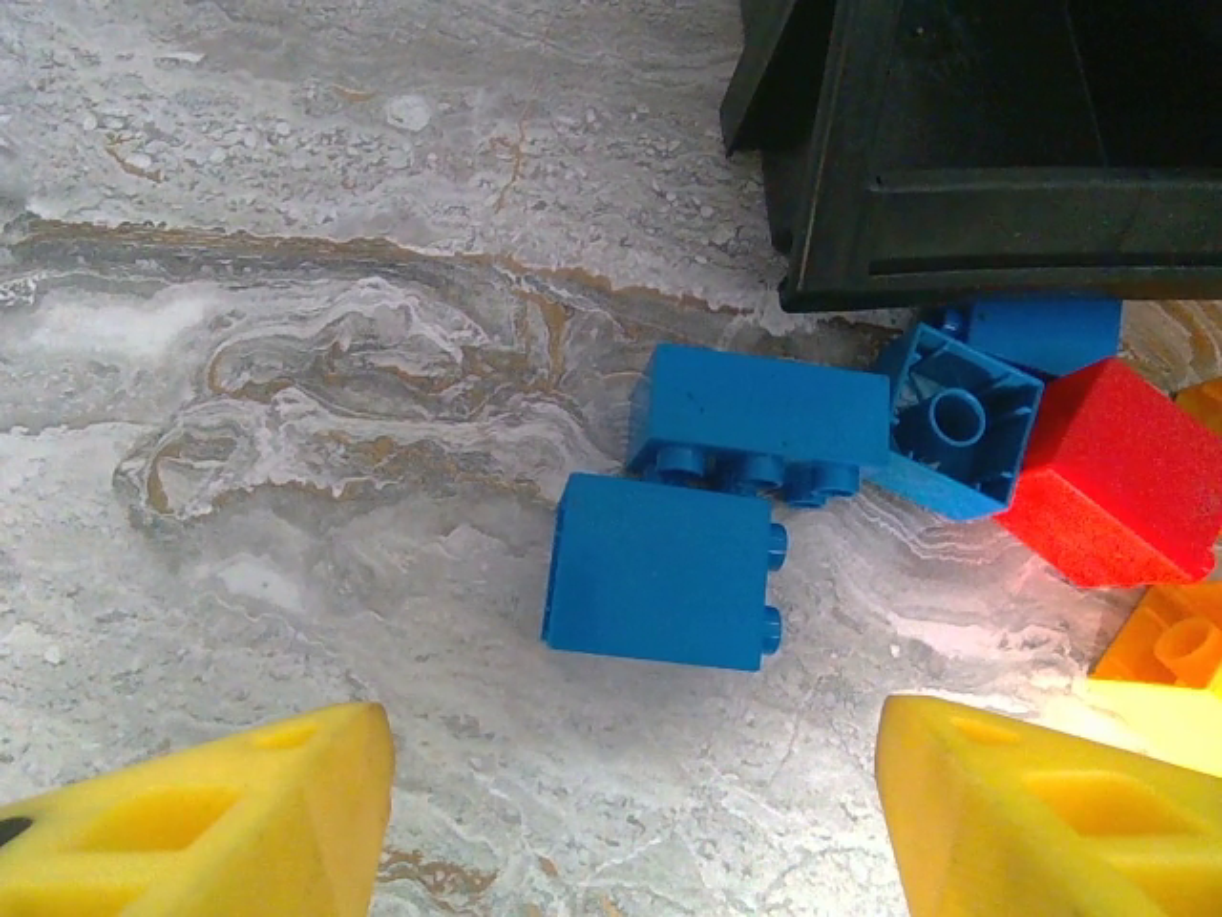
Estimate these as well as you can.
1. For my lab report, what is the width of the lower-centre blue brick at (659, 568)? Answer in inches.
I'd say 1.5 inches.
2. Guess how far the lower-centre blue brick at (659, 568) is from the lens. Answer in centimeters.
It's about 13.5 centimeters away.
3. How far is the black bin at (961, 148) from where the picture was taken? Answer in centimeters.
Depth: 20.0 centimeters.
